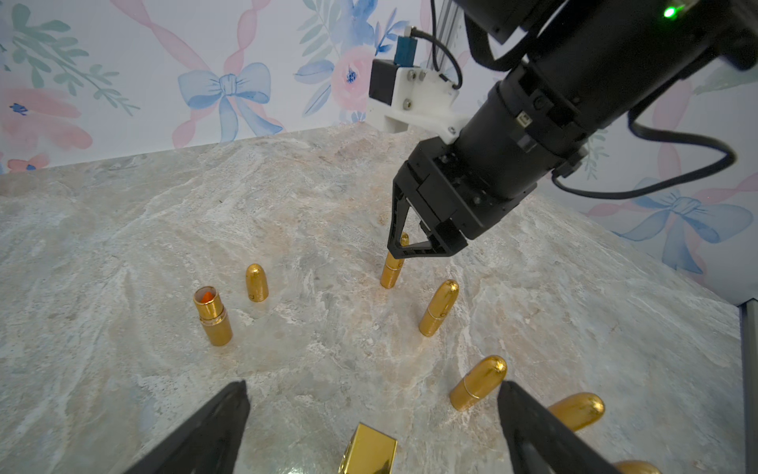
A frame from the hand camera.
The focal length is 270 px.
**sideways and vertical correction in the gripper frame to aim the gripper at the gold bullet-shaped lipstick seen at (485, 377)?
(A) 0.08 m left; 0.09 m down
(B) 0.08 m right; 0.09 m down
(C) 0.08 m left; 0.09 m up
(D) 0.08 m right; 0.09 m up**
B

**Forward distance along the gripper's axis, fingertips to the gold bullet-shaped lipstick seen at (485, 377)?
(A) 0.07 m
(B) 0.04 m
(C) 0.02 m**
A

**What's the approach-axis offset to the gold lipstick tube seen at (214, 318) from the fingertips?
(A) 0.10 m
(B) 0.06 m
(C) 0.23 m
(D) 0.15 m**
A

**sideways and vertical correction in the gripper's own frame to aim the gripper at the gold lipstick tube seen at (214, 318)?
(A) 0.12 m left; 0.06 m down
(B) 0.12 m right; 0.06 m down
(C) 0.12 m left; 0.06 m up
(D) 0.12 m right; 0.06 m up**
A

